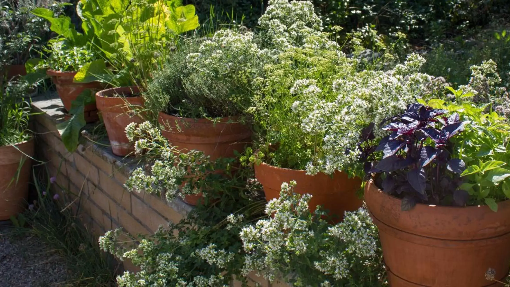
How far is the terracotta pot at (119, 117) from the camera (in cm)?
297.7
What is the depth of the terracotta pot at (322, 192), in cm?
208.4
